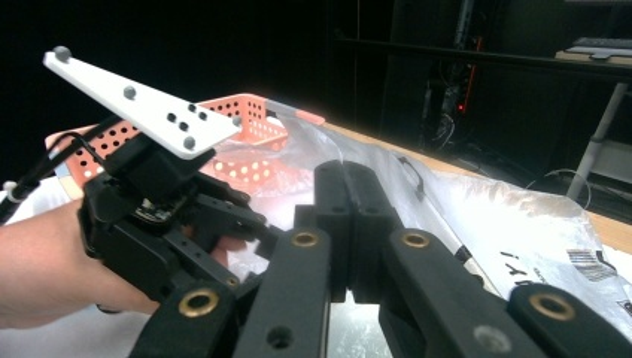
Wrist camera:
**Under 4.9 inches from the camera, the surface at (185, 193)?
A. Yes B. No**
B

**Under 45 inches from the camera, the surface at (351, 87)?
A. No B. Yes**
A

**Under 140 inches from the camera, the surface at (523, 164)?
A. No B. Yes**
B

**Under 20 inches from the camera, the surface at (236, 26)?
A. No B. Yes**
A

